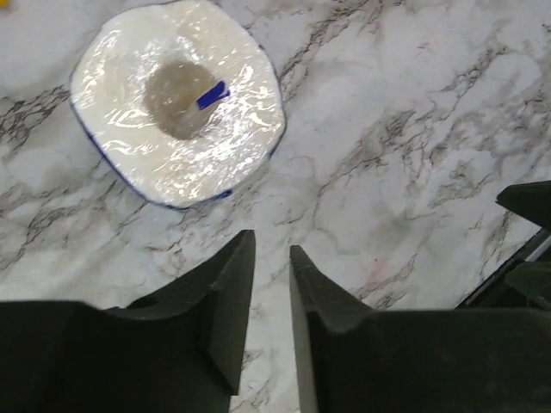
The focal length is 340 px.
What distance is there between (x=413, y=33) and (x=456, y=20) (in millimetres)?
57

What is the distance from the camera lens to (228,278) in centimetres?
10.2

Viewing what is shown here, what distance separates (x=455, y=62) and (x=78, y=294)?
423 millimetres

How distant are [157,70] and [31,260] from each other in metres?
0.189

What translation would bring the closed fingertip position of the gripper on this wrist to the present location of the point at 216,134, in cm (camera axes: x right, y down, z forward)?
(-2.6, -5.9, 2.9)

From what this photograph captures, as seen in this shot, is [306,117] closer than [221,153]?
No

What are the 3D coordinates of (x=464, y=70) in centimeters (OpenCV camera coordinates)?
(20.0, -15.0, 35.8)

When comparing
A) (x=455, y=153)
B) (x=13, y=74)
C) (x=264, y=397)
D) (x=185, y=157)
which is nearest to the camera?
(x=185, y=157)

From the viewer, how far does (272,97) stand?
0.186m

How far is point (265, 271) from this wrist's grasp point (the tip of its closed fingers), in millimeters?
163

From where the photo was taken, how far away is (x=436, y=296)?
36.2cm

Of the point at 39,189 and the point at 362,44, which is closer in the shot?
the point at 39,189

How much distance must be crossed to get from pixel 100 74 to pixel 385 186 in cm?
26.5

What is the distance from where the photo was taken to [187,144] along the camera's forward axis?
17.5 centimetres

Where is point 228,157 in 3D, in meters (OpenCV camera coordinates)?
(-0.026, -0.028, 0.180)

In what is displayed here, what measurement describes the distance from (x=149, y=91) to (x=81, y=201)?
14.0 cm

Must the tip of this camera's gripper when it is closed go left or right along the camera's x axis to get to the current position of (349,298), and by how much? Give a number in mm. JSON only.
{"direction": "right", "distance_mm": 25}

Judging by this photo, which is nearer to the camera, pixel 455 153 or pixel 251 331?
pixel 251 331

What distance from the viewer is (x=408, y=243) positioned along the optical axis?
0.349 m

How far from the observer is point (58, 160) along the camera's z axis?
0.843 ft

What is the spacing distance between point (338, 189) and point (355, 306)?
0.251 metres

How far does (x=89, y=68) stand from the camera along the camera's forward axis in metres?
0.160

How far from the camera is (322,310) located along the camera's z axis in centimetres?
7.6

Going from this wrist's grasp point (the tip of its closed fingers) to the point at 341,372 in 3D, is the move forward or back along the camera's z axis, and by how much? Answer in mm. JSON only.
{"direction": "back", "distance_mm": 96}

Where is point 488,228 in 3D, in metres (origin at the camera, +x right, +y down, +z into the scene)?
(0.238, 0.020, 0.378)

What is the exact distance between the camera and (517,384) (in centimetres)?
3.0

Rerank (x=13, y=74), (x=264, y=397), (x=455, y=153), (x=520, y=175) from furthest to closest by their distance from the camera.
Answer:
(x=520, y=175), (x=455, y=153), (x=264, y=397), (x=13, y=74)
